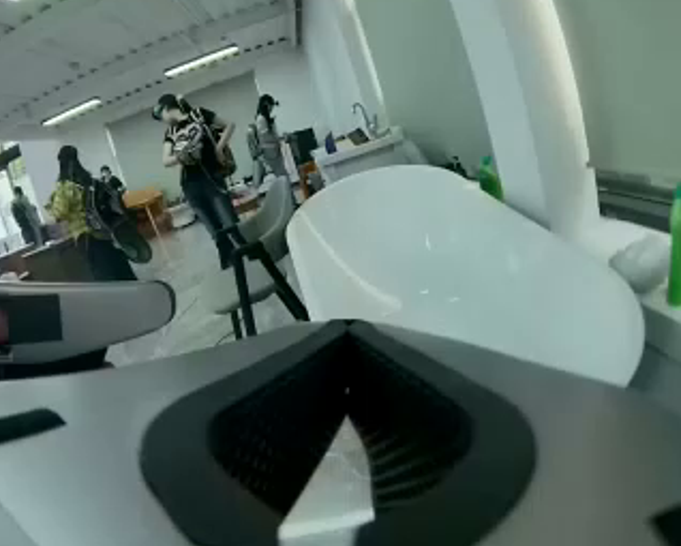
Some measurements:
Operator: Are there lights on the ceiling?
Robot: Yes, there are long lights on the ceiling.
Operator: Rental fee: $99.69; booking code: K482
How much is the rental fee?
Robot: $99.69
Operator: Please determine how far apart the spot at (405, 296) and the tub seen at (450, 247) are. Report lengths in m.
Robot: Around 0.26 meters.
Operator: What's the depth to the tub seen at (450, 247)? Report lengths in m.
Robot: 1.21 meters, roughly.
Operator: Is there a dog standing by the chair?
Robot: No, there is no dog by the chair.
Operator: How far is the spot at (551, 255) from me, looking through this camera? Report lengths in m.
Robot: Depth: 0.67 meters.
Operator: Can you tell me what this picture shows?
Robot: It shows a tilted view of a bright room with a white bathtub, a grey chair and several people standing in the background, with part of a gripper in the foreground.
